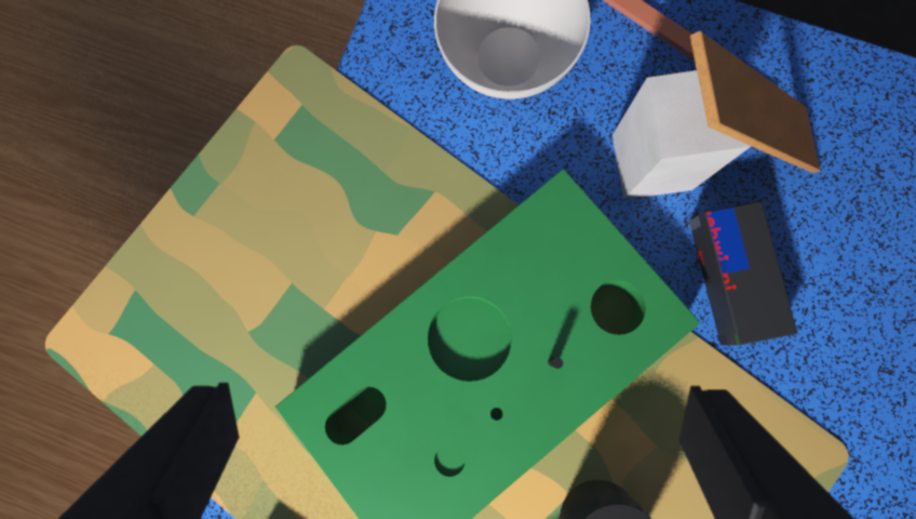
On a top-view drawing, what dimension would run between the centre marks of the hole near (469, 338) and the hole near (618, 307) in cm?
8.2cm.
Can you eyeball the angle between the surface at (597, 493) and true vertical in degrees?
0 deg.
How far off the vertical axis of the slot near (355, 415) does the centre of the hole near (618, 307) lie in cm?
15.2cm.
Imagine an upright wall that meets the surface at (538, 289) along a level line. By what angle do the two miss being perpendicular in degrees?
0 deg.
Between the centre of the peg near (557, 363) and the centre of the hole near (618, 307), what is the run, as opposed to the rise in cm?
4.6cm.
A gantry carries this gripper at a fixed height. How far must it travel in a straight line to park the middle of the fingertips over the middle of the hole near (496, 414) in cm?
2.8cm.
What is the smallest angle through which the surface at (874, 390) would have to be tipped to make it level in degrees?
0 deg.
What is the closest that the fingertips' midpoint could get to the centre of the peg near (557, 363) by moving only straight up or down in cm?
4.0cm.
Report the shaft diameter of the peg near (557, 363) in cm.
0.6cm.
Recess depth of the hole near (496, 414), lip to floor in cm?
0.8cm.
